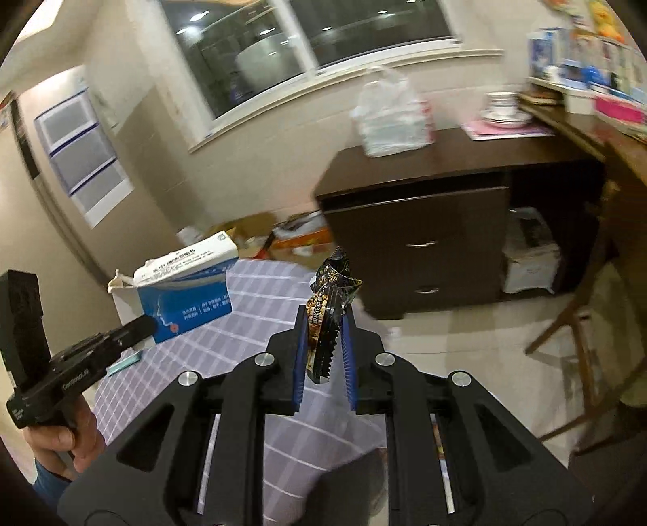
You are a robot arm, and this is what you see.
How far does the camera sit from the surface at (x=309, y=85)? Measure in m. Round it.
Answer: 0.88 m.
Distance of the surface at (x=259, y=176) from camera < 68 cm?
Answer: No.
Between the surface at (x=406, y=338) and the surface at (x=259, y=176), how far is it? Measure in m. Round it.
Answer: 1.06 m.
